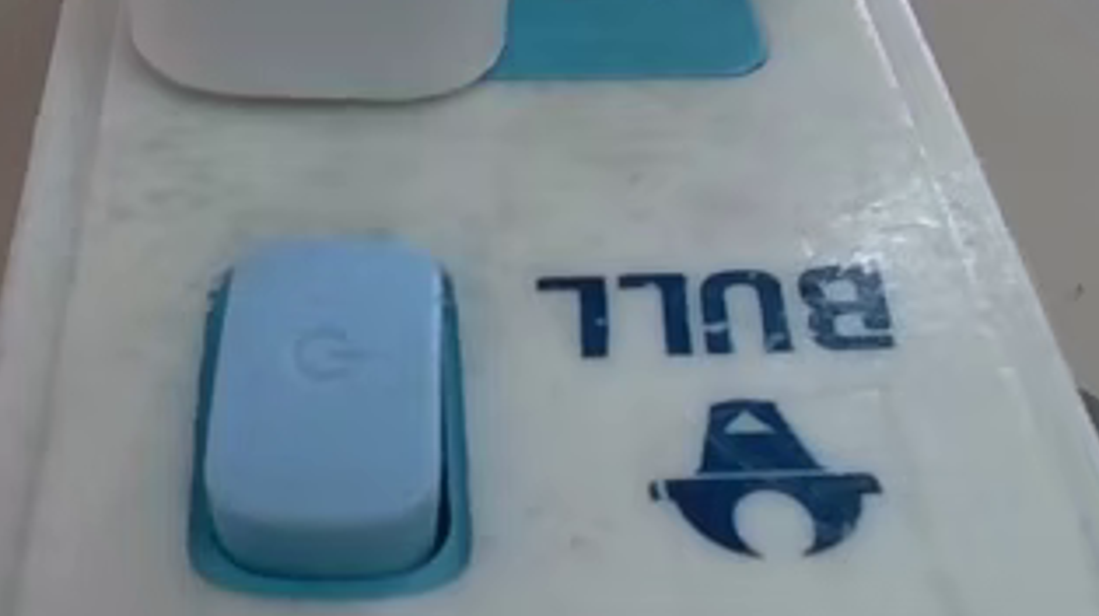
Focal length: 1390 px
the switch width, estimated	11 millimetres
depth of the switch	66 millimetres
